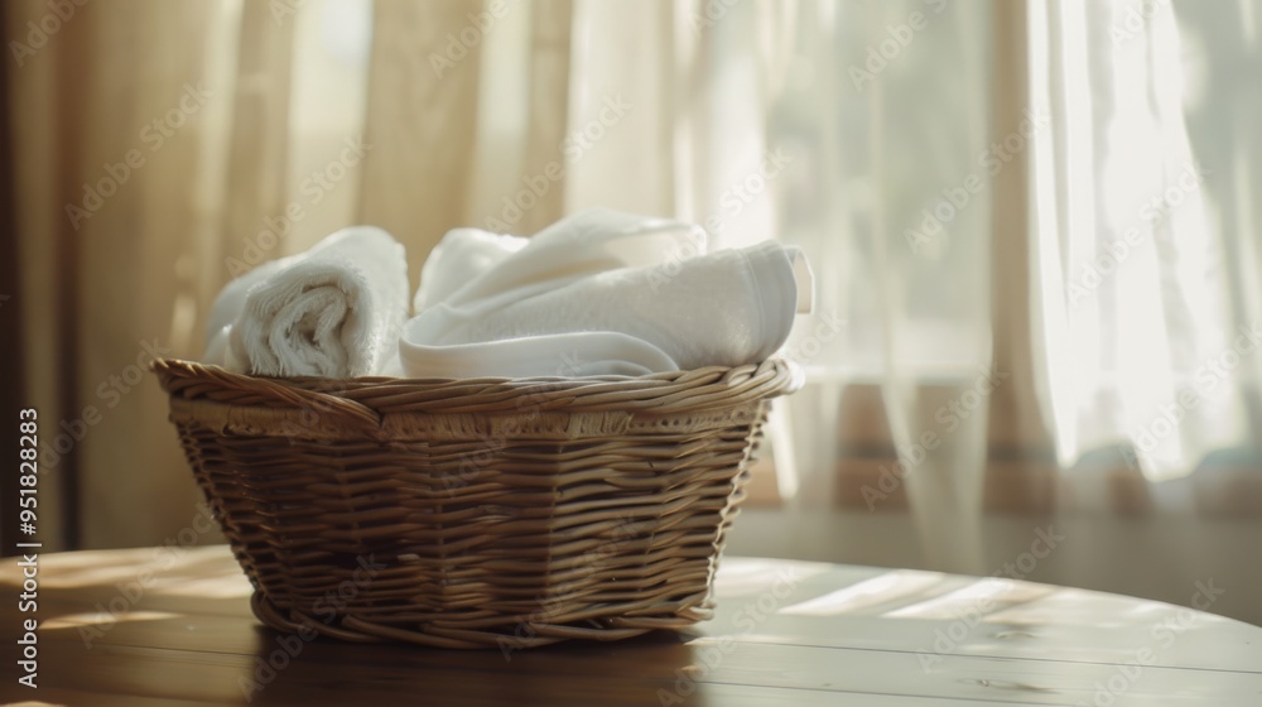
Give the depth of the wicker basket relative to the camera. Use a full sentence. Looking through the camera, the wicker basket is about 106.2cm away.
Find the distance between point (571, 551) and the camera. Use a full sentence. The camera's distance to point (571, 551) comes out to 108.0cm.
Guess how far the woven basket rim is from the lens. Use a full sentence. The z-distance from the camera to the woven basket rim is 103.1cm.
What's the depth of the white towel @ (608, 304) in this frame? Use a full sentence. The range from the camera to the white towel @ (608, 304) is 116.1cm.
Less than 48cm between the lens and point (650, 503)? no
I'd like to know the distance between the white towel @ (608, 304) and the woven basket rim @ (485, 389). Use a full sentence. Going straight from the white towel @ (608, 304) to the woven basket rim @ (485, 389) covers 15.7cm.
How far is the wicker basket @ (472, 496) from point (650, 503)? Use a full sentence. The real-world distance between the wicker basket @ (472, 496) and point (650, 503) is approximately 11.4cm.
